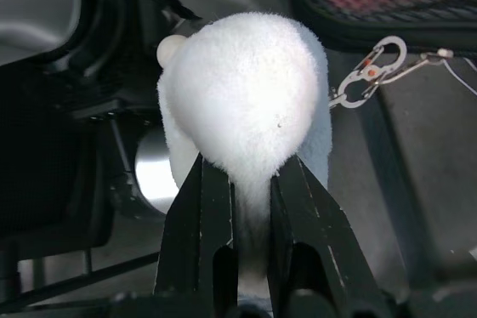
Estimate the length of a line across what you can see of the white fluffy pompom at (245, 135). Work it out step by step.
Actual size ≈ 6.8 cm
Edge pixels: (238, 13), (256, 296)
Size in pixels = √((256 - 238)² + (296 - 13)²) = 284 px
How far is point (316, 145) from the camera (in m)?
0.090
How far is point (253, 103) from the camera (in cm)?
7.3
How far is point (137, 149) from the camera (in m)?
0.253
